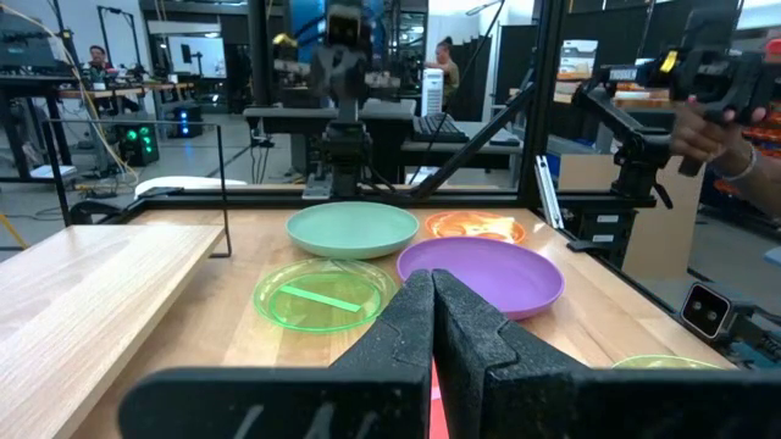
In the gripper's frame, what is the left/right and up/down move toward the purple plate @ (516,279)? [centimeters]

Right 14.1 cm / down 17.8 cm.

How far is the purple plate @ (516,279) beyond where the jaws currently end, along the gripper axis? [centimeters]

34.0 cm.

